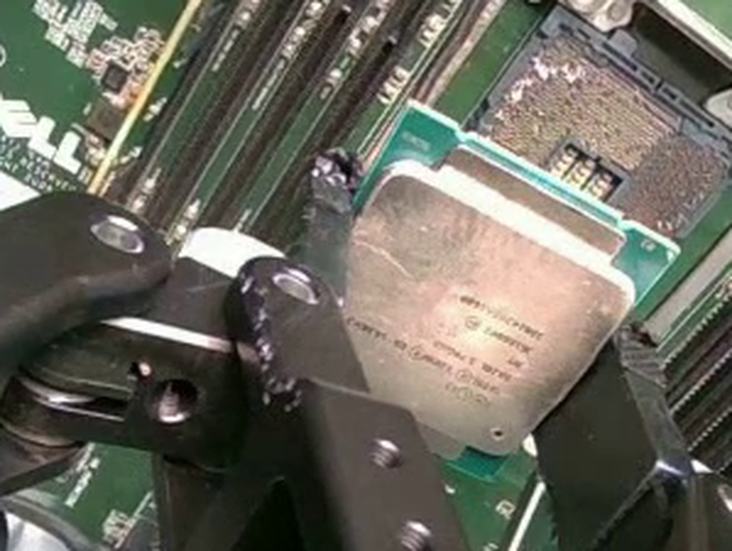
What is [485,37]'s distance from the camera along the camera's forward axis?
18.7 centimetres

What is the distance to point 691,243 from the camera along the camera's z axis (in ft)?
0.664

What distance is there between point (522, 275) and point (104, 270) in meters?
0.061

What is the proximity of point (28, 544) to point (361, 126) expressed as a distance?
0.155 meters

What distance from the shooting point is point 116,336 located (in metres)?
0.105

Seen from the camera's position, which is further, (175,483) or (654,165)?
(654,165)

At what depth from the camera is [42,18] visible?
7.59 inches

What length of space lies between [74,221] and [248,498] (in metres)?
0.036

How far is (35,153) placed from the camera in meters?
0.204

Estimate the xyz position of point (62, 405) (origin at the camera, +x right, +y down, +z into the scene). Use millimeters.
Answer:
(-33, 14, 105)

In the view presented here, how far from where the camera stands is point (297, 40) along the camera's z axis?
189 millimetres

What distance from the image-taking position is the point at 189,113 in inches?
7.70

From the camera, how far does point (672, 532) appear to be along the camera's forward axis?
0.366ft

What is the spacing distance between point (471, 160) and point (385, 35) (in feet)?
0.185

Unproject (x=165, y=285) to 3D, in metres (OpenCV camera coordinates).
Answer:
(-0.023, 0.001, 0.112)

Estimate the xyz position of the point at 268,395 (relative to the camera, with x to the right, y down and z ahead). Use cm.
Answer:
(-1.0, 1.2, 9.8)

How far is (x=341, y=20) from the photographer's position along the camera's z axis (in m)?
0.187

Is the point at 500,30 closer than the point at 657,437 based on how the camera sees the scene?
No

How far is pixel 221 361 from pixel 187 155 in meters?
0.097

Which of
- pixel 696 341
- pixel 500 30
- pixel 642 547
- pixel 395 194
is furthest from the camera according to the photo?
pixel 696 341

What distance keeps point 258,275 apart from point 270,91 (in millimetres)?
84

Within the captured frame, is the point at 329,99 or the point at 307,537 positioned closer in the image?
the point at 307,537

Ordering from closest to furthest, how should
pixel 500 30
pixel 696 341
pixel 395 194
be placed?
pixel 395 194 < pixel 500 30 < pixel 696 341
